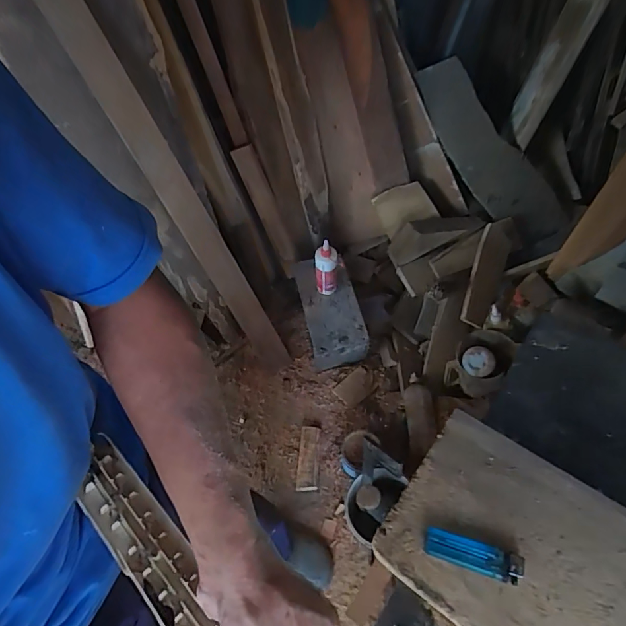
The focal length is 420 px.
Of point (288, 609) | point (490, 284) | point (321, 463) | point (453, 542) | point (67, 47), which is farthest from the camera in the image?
point (490, 284)

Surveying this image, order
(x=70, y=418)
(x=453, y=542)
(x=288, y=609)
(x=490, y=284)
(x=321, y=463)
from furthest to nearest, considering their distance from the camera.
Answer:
(x=490, y=284) → (x=321, y=463) → (x=453, y=542) → (x=70, y=418) → (x=288, y=609)

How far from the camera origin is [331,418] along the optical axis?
141.4 centimetres

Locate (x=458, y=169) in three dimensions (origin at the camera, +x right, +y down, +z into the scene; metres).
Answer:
(0.538, -0.530, 1.558)

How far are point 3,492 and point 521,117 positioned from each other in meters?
1.804

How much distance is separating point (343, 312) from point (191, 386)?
3.785ft

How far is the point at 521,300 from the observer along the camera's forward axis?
48.22 inches

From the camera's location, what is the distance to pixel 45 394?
26.8cm

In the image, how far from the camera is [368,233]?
1778mm

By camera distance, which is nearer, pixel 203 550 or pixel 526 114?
pixel 203 550

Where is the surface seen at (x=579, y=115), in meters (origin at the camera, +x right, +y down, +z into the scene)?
(0.943, -0.698, 1.494)

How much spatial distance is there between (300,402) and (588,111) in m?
1.433

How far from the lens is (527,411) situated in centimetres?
46.8

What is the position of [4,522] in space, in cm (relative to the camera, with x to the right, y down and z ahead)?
(-19.1, 13.0, 26.2)

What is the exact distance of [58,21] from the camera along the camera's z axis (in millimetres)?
989

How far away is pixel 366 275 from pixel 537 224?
26.49 inches

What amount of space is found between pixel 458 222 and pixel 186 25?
1.212 meters

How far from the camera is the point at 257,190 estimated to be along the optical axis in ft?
5.568

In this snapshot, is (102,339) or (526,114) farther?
(526,114)

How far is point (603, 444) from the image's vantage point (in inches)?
17.32

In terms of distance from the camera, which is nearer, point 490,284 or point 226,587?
point 226,587

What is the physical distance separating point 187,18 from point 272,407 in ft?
4.622

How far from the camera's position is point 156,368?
12.15 inches
